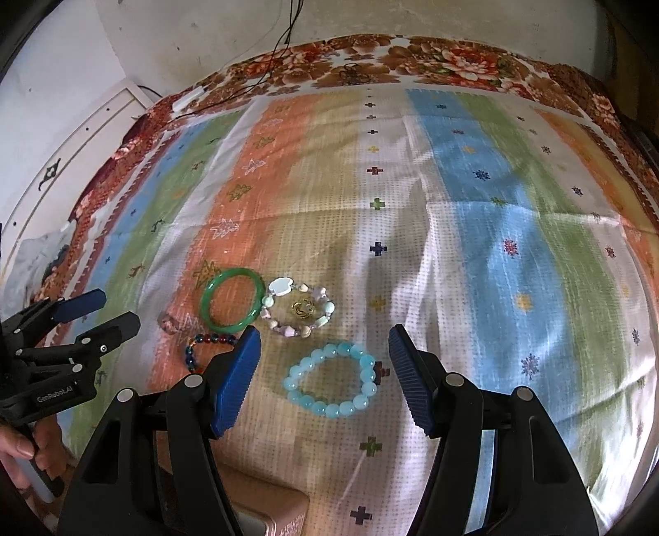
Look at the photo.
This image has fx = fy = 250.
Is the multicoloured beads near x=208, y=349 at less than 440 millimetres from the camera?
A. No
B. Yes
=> B
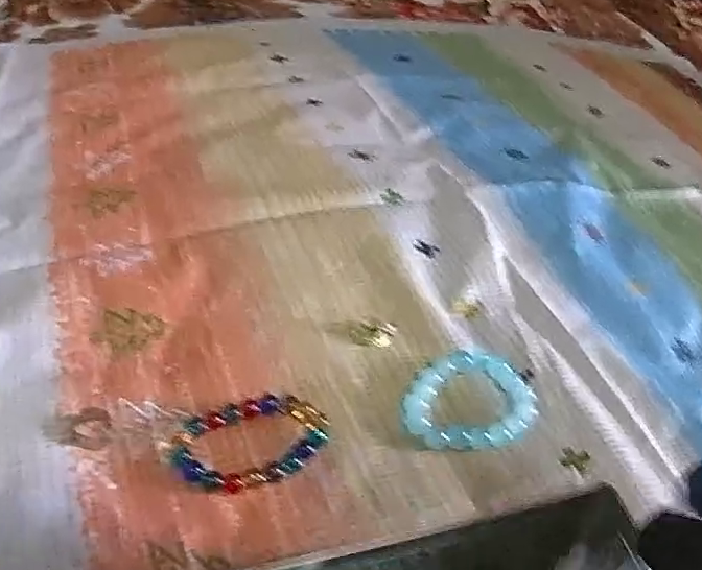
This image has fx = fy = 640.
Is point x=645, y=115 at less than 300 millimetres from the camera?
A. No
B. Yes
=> A
